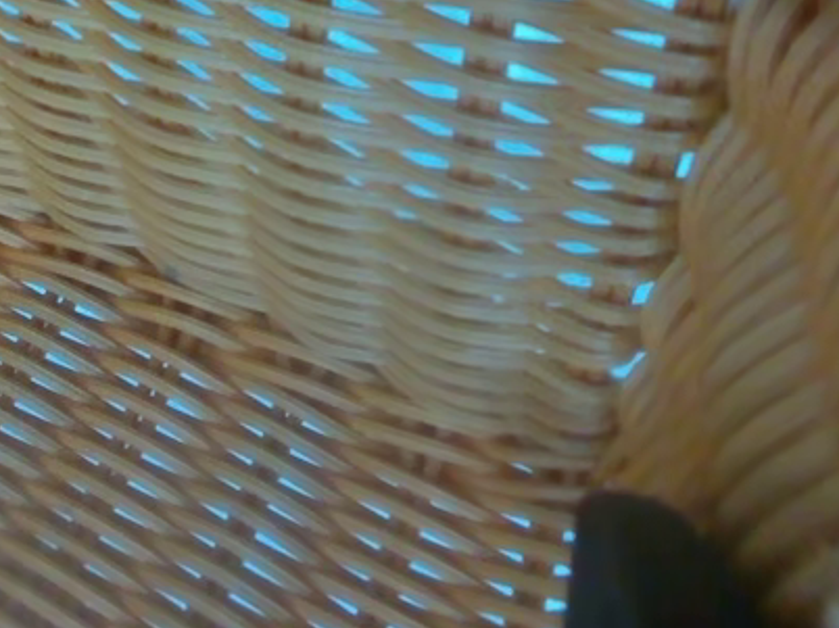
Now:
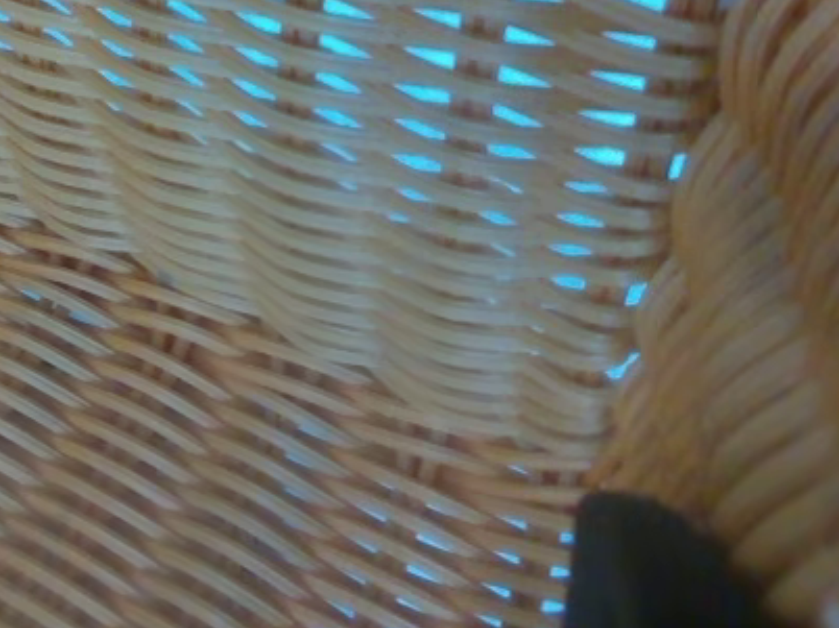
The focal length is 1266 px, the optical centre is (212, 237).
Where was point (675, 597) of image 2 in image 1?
on the gripper
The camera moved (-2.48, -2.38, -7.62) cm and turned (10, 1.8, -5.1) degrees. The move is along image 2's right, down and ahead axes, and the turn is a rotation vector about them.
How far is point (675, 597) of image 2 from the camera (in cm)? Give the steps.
Match in image 1: it moves with the camera, so can't triangulate
Depth: about 9.8 cm
